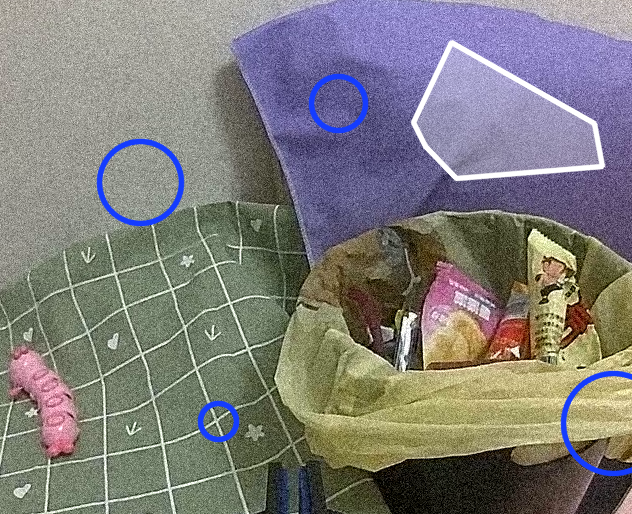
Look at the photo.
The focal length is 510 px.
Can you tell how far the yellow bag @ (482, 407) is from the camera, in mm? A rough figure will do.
~208 mm.
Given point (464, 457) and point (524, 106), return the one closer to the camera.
Point (464, 457).
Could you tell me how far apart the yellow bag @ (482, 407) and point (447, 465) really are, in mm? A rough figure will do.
~82 mm.
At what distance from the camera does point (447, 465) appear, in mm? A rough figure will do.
~270 mm.
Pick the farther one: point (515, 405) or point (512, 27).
Point (512, 27).
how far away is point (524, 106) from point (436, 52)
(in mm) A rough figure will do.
~97 mm.
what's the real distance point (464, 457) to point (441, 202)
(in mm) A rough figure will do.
~238 mm.
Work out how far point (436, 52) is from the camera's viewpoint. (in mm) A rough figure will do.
~449 mm.
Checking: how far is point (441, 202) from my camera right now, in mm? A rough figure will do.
~437 mm.
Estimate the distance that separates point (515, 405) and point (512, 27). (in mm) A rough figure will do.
~456 mm.
